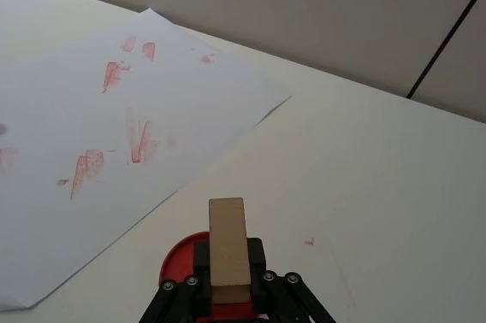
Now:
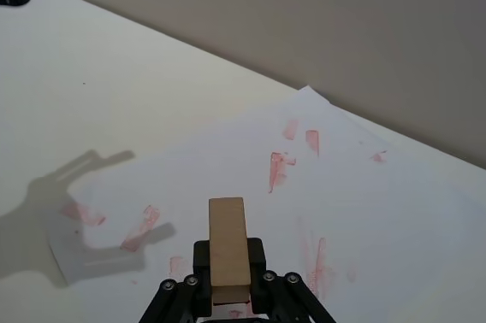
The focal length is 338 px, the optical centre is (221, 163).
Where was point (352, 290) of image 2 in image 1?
[171, 154]
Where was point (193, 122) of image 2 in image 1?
[29, 43]
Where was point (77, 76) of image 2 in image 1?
out of view
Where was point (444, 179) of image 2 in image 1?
[262, 70]
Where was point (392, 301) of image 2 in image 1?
[205, 157]
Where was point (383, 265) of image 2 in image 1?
[201, 134]
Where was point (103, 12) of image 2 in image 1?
out of view
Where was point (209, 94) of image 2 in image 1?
[48, 20]
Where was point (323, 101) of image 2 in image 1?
[162, 20]
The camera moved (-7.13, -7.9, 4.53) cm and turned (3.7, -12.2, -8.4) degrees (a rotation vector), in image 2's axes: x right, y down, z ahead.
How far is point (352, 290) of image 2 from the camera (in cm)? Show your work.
Same point in image 1: (171, 154)
Lens distortion: small
Without the rotation = (171, 154) rotated by (-3.7, 12.2, 8.4) degrees = (243, 174)
Shift in y = 174 - 290 = -116 px
Pixels from centre = 174 - 163 = 11 px
Depth = (focal length * move down - pixels from centre * move ahead) / shift = (338 * (-7.9) - 11 * 4.53) / (-116) = (-2670.2 - 49.83) / (-116) = -2720.03 / (-116) = 23.4 cm
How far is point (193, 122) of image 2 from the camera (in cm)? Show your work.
Same point in image 1: (29, 43)
Lens distortion: small
Without the rotation = (29, 43) rotated by (-3.7, 12.2, 8.4) degrees = (133, 57)
Shift in y = 57 - 122 = -65 px
Pixels from centre = 57 - 163 = -106 px
Depth = (focal length * move down - pixels from centre * move ahead) / shift = (338 * (-7.9) - (-106) * 4.53) / (-65) = (-2670.2 - (-480.18)) / (-65) = -2190.02 / (-65) = 33.7 cm
